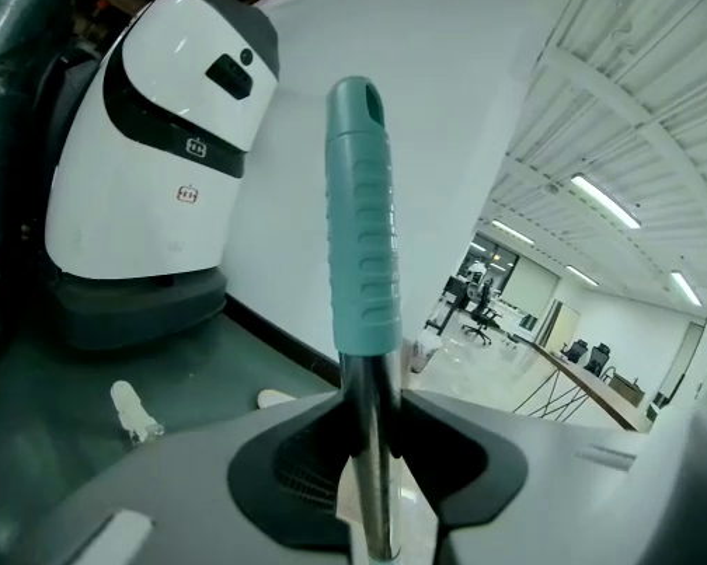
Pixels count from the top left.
Weighing the spot at pixel (177,281) against the spot at pixel (525,400) for camera distance, the nearer is the spot at pixel (177,281).
Along the camera's viewing axis, the spot at pixel (241,390) is 567 mm out.
The spot at pixel (278,216) has a depth from the camera of 756 mm.
Of the two, the spot at pixel (425,359) and the spot at pixel (246,366), the farther is the spot at pixel (425,359).
From where the picture was taken, the spot at pixel (250,156) is about 769 mm away.
